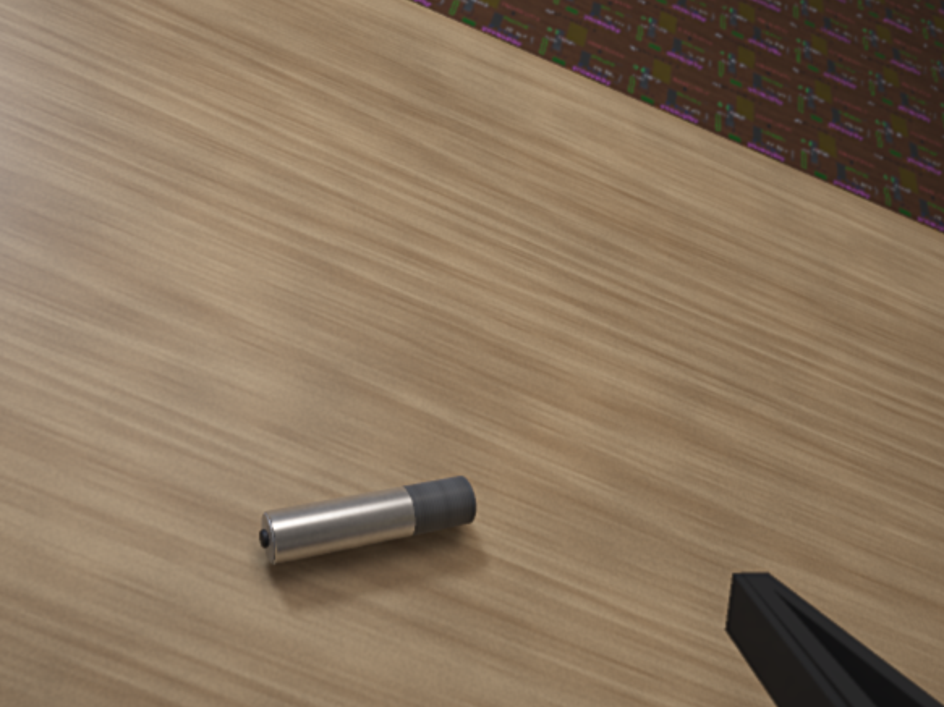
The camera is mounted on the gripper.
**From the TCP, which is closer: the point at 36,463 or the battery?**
The battery.

